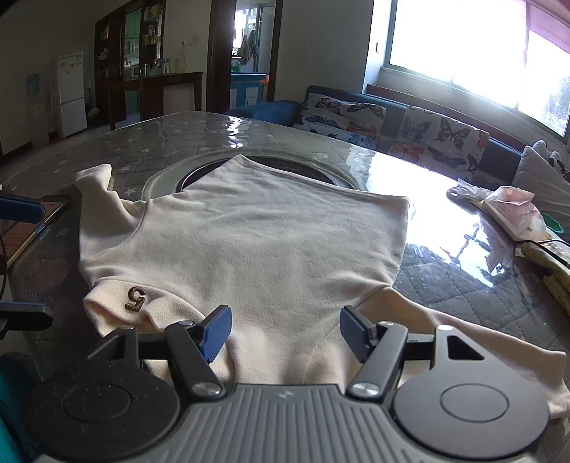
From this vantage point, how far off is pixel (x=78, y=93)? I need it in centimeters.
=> 294.7 cm.
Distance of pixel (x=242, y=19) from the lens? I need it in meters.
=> 3.190 m.
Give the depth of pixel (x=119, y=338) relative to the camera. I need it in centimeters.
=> 7.3 cm.
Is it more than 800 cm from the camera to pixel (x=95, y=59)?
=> Nope.
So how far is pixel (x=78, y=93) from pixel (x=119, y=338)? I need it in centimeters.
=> 490.4 cm.
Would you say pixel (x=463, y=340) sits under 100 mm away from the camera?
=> Yep.
